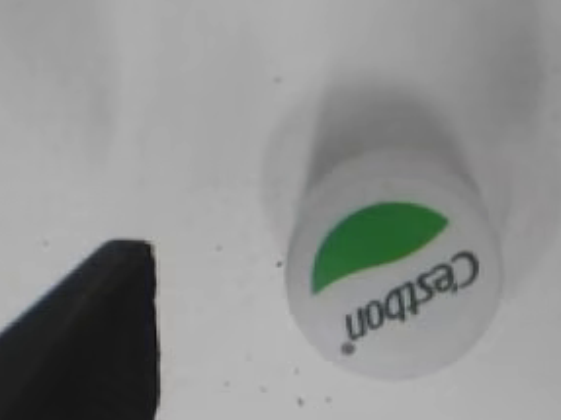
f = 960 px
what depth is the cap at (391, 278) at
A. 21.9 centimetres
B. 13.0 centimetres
B. 13.0 centimetres
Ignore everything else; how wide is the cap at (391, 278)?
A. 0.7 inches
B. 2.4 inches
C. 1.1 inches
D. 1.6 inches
C. 1.1 inches
